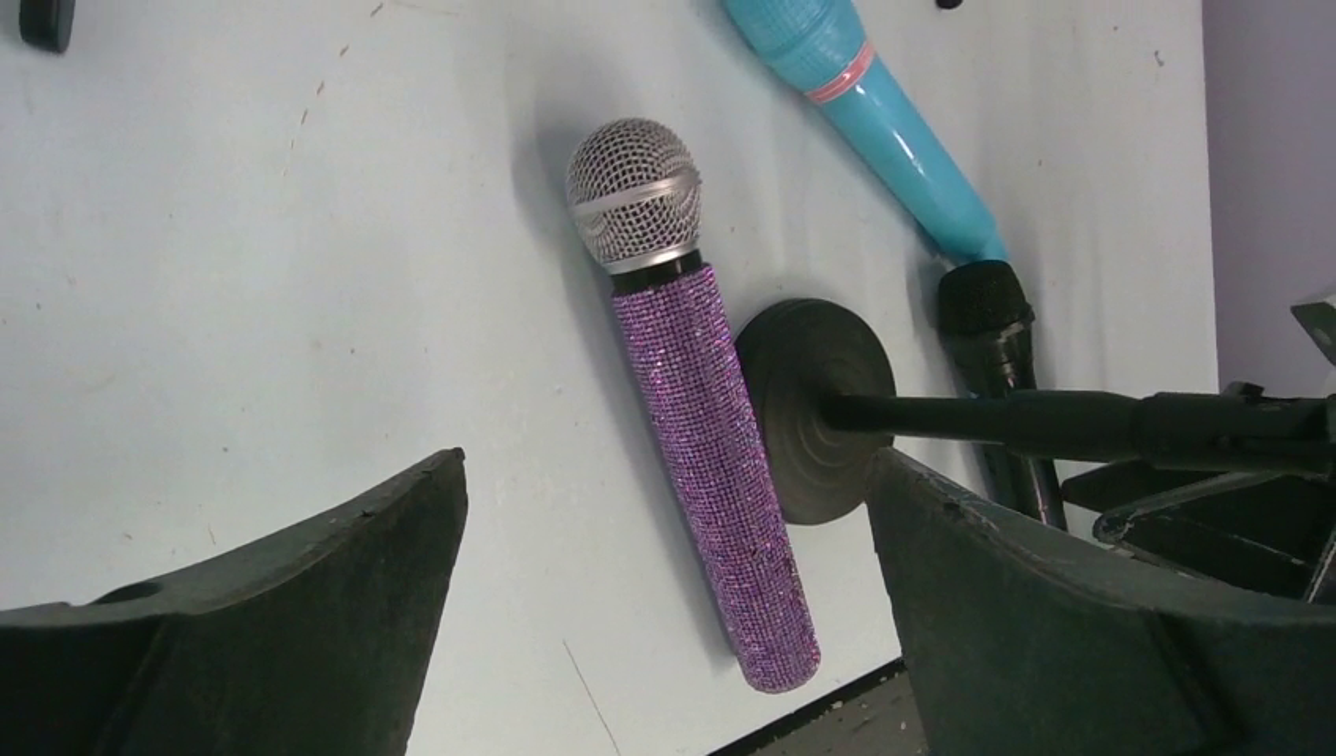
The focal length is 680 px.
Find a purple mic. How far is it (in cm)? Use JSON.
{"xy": [632, 185], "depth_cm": 23.1}
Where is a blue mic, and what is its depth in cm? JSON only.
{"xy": [804, 35], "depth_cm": 29.1}
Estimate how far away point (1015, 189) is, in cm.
44.7
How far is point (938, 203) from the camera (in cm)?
35.8
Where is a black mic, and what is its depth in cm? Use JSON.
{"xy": [985, 314], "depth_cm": 36.4}
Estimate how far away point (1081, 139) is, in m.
0.498
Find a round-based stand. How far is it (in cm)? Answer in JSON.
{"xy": [809, 347], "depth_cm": 31.6}
